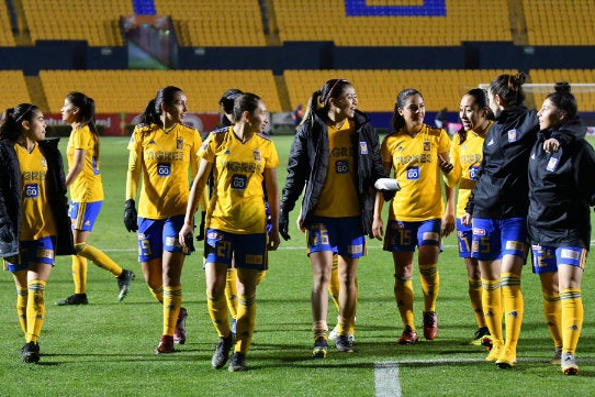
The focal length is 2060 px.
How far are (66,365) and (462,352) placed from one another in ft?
9.58

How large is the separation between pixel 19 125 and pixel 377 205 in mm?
2908

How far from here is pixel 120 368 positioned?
563 inches

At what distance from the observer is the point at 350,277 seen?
15207 mm

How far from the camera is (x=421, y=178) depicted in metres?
16.2

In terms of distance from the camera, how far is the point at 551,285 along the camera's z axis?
552 inches

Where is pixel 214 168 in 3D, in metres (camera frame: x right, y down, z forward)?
(-0.58, -0.21, 14.40)

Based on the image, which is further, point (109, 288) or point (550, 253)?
point (109, 288)

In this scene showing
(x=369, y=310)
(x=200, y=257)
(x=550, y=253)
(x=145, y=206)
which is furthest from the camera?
(x=200, y=257)

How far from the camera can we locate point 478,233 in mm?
14442

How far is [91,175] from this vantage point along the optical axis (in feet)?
67.1

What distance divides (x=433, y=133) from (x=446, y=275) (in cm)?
735

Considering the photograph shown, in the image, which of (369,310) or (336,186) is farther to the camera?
(369,310)

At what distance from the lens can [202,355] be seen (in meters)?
15.3

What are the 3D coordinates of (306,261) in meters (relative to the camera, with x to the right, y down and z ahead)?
(0.12, 0.80, 26.32)

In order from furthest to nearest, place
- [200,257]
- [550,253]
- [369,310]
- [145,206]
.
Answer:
[200,257], [369,310], [145,206], [550,253]

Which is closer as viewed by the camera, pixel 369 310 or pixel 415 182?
pixel 415 182

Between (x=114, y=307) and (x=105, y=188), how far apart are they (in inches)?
990

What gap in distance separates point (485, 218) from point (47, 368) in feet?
10.5

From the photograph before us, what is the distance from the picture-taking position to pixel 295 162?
49.7 ft

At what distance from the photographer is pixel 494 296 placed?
1459 centimetres

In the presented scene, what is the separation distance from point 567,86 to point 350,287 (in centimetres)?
230

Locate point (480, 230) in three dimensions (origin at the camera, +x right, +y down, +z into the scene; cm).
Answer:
(128, 22, 1442)
